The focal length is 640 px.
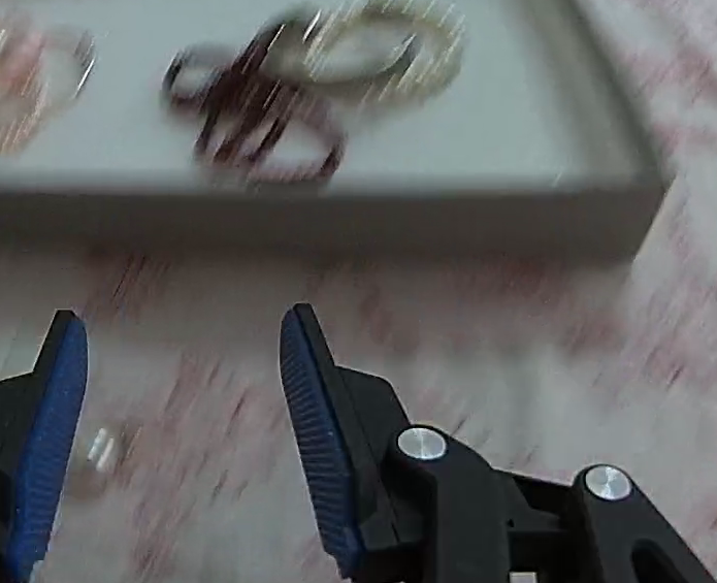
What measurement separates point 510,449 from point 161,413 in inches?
3.54

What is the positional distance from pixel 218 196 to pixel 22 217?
2.48 inches

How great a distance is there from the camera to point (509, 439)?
159 millimetres

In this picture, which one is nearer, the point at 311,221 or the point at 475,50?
the point at 311,221

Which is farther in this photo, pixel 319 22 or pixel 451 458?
pixel 319 22

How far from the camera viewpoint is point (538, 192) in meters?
0.16

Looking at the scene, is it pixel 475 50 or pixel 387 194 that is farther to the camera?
pixel 475 50

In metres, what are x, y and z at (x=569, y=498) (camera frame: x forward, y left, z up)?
(0.081, -0.030, -0.029)

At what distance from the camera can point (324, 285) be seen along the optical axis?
185mm

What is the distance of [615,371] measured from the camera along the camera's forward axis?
0.557 feet

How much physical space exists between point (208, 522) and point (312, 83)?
0.15 m

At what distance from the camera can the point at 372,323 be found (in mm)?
178

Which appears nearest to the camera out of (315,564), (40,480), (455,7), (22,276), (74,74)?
(40,480)

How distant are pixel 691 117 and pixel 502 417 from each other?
159mm

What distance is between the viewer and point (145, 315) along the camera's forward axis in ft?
0.58

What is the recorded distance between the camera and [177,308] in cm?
17.9

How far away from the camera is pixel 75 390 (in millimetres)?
96

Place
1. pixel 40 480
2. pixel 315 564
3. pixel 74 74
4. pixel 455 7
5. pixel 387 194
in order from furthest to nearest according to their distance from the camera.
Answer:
1. pixel 455 7
2. pixel 74 74
3. pixel 387 194
4. pixel 315 564
5. pixel 40 480

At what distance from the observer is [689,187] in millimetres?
211

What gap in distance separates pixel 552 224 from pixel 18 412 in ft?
0.46

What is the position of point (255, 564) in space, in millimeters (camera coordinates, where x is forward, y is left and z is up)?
(138, 20, -64)

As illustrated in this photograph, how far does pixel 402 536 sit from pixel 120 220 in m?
0.13

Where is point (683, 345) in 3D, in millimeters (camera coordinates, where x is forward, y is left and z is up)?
(174, -99, -20)
